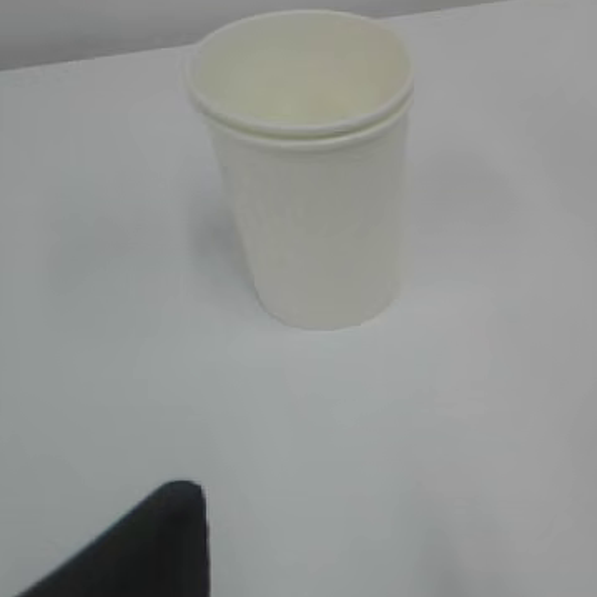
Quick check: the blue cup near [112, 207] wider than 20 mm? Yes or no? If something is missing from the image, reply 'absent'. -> absent
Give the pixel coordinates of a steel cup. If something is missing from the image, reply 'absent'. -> absent
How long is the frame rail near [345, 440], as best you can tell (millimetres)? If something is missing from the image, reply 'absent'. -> absent
